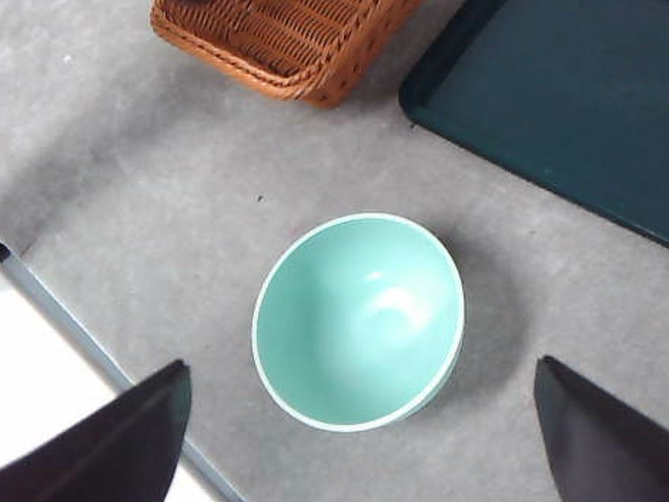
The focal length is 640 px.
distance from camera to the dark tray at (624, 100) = 39 centimetres.
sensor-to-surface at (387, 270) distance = 38 centimetres.
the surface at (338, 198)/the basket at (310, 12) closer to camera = The surface at (338, 198).
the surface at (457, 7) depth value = 47 centimetres.
